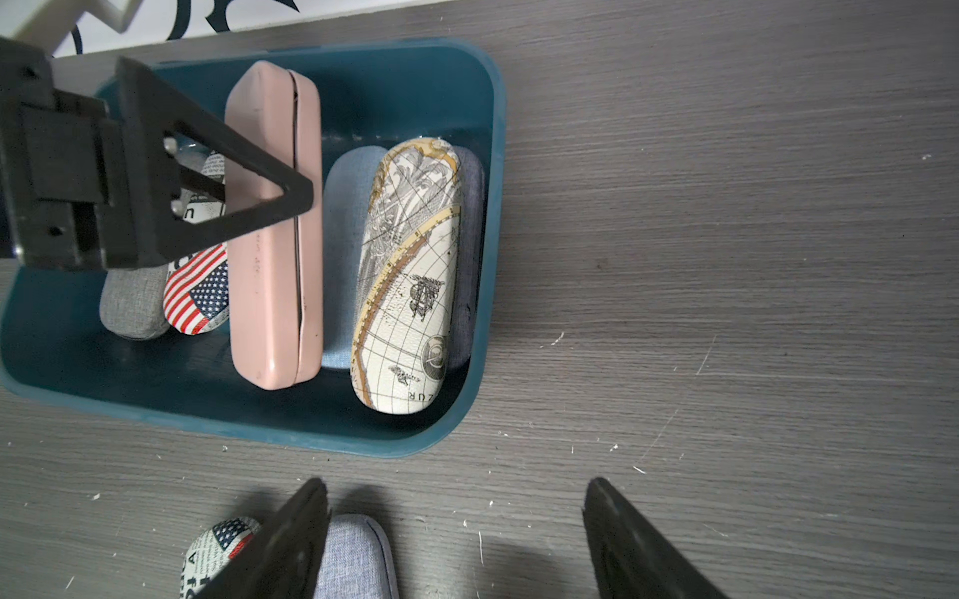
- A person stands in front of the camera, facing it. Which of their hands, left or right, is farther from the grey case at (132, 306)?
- left
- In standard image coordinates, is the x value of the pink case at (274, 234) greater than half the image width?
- no
